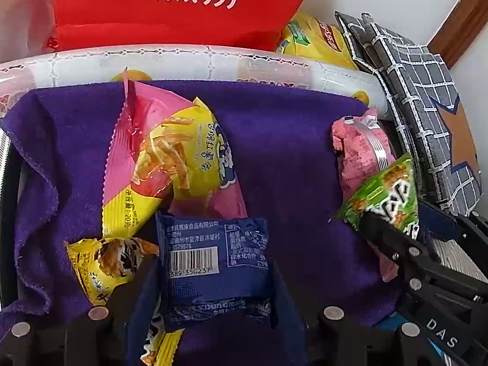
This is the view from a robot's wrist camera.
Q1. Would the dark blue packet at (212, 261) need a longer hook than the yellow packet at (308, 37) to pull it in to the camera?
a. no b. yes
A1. a.

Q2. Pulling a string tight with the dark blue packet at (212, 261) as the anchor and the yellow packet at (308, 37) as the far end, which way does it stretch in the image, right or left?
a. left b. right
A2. b.

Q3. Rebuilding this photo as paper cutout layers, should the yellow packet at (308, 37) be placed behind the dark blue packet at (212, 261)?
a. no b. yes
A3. b.

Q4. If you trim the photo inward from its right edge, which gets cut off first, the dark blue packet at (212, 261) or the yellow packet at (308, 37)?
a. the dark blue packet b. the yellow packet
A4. b.

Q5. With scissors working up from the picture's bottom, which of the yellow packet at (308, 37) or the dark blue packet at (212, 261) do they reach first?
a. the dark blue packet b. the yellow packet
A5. a.

